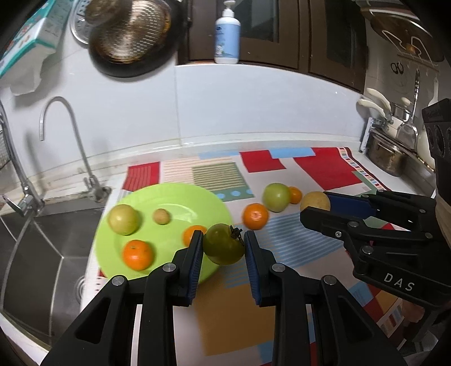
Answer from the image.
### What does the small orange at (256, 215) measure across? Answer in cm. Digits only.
4.1

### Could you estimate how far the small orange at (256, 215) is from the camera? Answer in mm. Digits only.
252

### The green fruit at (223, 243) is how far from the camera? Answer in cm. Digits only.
10.7

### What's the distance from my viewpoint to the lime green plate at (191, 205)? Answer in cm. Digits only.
30.0

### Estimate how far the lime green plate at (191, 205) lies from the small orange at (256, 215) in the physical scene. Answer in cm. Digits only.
11.5

